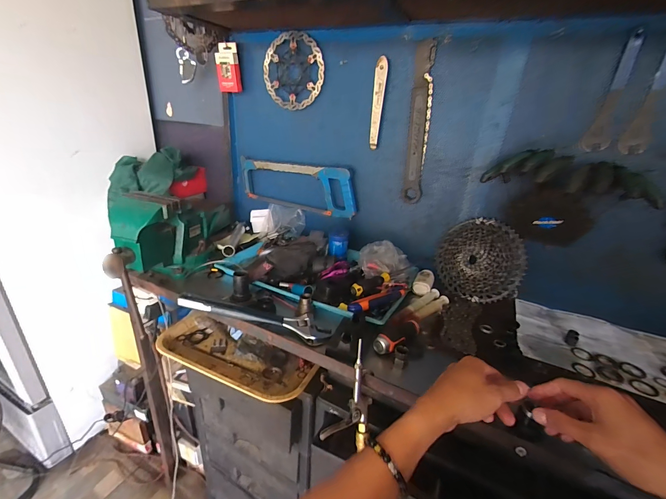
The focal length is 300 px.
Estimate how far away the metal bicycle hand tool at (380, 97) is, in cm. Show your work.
Opposite edges: (383, 55), (371, 149)
Real span across the view ≈ 22.7 cm
Span in pixels = √((383 − 371)² + (149 − 55)²) = 95 px
Depth = focal length × real span / span in pixels = 300 × 22.7 / 95 = 71.7 cm
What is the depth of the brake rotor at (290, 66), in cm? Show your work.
Opposite edges: (293, 30), (293, 110)
Real span across the view ≈ 20.8 cm
Span in pixels = 110 − 30 = 80 px
Depth = focal length × real span / span in pixels = 300 × 20.8 / 80 = 78.0 cm
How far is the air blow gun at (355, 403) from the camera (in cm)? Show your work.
Opposite edges: (361, 340), (320, 440)
Real span across the view ≈ 16.6 cm
Span in pixels = √((361 − 320)² + (440 − 340)²) = 108 px
Depth = focal length × real span / span in pixels = 300 × 16.6 / 108 = 46.1 cm
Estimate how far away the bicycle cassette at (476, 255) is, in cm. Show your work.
Opposite edges: (435, 261), (527, 261)
Real span across the view ≈ 21.1 cm
Span in pixels = 527 − 435 = 92 px
Depth = focal length × real span / span in pixels = 300 × 21.1 / 92 = 68.8 cm
